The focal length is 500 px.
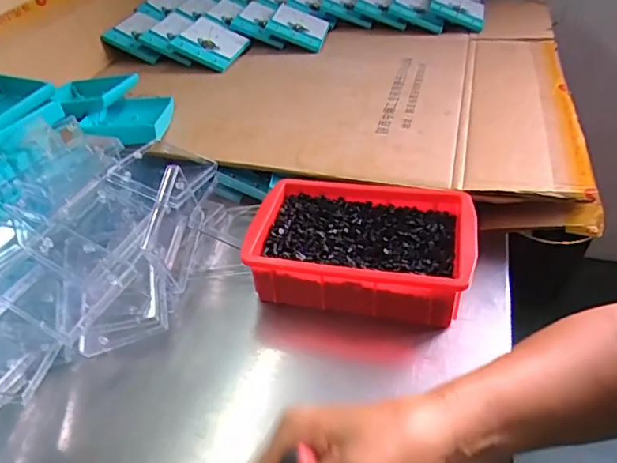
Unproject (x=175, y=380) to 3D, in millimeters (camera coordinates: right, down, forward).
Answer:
(-115, 129, 423)

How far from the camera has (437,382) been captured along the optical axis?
1.343 ft

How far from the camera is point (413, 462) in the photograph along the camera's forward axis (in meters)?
0.254

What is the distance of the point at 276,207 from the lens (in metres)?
0.516

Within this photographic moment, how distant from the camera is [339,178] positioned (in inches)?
21.39

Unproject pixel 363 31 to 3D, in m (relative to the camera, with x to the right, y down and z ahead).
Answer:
(0.094, -0.346, 0.871)

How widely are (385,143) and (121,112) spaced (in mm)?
361

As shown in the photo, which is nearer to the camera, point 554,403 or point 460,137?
point 554,403

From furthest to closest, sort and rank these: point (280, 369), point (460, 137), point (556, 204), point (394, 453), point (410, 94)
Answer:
point (410, 94), point (460, 137), point (556, 204), point (280, 369), point (394, 453)

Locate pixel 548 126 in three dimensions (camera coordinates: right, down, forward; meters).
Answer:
(0.281, -0.124, 0.602)

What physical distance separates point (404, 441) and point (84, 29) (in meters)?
0.782

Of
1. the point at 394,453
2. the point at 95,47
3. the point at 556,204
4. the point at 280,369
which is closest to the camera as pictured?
the point at 394,453

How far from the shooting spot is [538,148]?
0.560 meters

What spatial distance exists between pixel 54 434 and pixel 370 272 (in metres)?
0.290

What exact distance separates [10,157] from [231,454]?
1.318 feet

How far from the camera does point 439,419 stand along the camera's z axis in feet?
0.884

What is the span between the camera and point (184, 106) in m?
0.677

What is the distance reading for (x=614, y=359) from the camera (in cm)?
33.2

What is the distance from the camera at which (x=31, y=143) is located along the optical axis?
1.780 ft

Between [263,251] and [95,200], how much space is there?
0.592 feet

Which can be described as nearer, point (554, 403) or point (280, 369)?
point (554, 403)

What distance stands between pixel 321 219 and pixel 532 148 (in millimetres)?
249

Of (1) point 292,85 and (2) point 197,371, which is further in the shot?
(1) point 292,85
